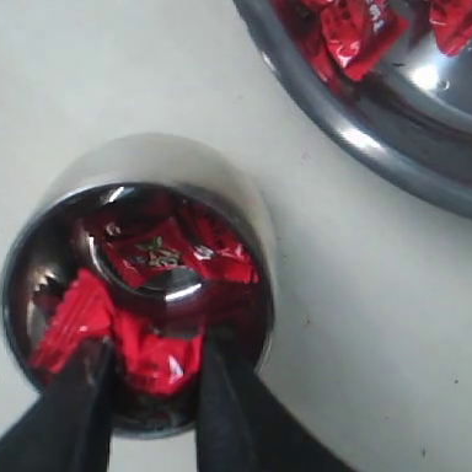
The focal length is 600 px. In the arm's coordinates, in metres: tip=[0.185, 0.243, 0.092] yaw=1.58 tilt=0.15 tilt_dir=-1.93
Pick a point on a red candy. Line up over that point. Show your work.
Red candy: pixel (161, 354)
Where the gripper would land: (158, 381)
Gap right in the picture ≈ 0.001 m
Gap up in the picture ≈ 0.007 m
Picture right, in the arm's axes = (cos(yaw), sin(yaw)) = (cos(1.58), sin(1.58)) = (-0.009, 1.000)
Picture up, in the arm's axes = (-sin(yaw), cos(yaw)) = (-1.000, -0.009)
Move = gap right × picture right + gap up × picture up = 0.001 × (-0.009, 1.000) + 0.007 × (-1.000, -0.009) = (-0.007, 0.001) m
New position = tip + move = (0.185, 0.243) + (-0.007, 0.001) = (0.178, 0.244) m
Length of the move = √((-0.007)² + 0.001²) = 0.007 m
Lined up to begin with (within 0.02 m)? 0.007 < 0.02, so yes
